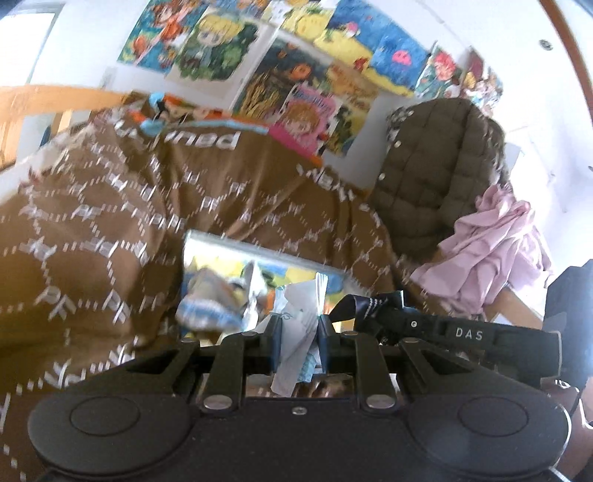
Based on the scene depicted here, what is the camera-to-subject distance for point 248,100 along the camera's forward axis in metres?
0.97

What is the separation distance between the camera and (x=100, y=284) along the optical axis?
208mm

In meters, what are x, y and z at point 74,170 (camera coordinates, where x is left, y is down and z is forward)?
(0.348, -0.132, 0.306)

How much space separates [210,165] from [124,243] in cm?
33.6

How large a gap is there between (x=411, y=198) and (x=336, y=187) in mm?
309

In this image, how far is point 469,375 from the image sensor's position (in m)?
0.06

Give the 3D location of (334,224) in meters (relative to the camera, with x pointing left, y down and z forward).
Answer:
(-0.087, -0.079, 0.701)

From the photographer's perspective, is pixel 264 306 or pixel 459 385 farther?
pixel 264 306

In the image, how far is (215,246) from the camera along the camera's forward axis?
453mm

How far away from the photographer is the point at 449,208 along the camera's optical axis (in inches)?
30.94

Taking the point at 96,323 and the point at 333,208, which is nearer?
the point at 96,323

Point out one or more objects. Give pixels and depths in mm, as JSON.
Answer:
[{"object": "brown bed cover", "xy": [93, 223], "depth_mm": 255}, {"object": "tray", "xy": [237, 245], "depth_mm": 476}]

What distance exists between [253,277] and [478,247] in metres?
0.62

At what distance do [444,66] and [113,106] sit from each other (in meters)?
1.51

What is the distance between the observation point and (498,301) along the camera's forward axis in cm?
61.1

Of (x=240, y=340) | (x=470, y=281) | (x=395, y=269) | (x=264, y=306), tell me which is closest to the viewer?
(x=240, y=340)

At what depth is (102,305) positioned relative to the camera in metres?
0.20

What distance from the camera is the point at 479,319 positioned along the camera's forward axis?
23.34 inches
